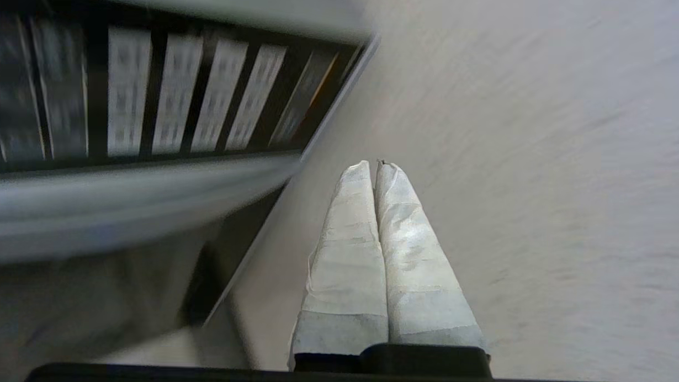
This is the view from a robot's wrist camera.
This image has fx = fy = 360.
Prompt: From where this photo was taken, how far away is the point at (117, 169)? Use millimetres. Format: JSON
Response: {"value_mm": 178}

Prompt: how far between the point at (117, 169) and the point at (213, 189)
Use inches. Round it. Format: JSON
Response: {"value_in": 2}

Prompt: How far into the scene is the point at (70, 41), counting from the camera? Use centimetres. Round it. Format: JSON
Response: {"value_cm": 12}

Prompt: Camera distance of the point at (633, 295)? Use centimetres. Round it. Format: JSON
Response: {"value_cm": 16}

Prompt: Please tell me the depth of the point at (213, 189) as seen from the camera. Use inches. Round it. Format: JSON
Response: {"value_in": 9}

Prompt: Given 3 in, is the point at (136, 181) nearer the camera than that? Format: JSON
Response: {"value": false}

